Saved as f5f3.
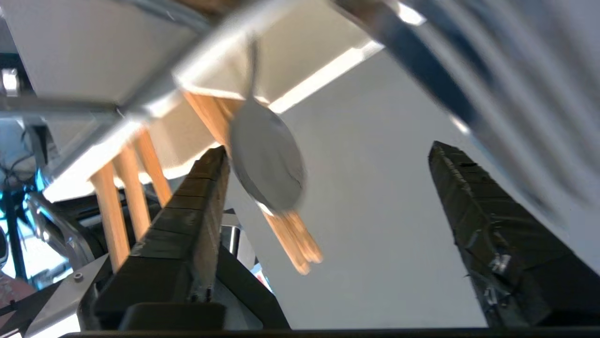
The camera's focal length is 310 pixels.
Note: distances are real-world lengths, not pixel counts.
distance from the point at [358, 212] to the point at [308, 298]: 7.6 centimetres.
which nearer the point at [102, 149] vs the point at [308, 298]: The point at [102, 149].
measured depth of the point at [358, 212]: 20.5 centimetres.
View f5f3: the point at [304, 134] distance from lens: 22.3 centimetres.
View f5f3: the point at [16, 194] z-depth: 119.6 centimetres.
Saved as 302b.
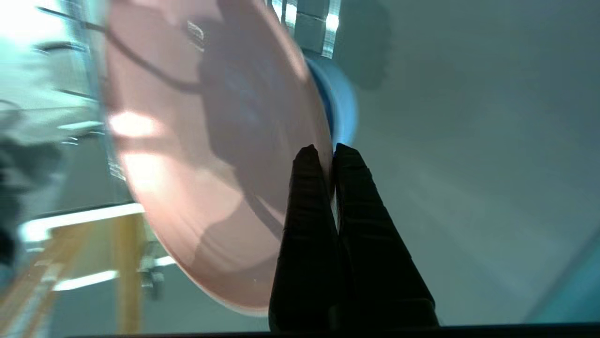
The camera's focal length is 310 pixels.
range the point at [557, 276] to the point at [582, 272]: 1.7 centimetres.
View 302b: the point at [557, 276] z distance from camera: 22.0 centimetres.
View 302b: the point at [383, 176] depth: 38.6 centimetres.
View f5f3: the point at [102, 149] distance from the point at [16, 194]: 149.7 centimetres.
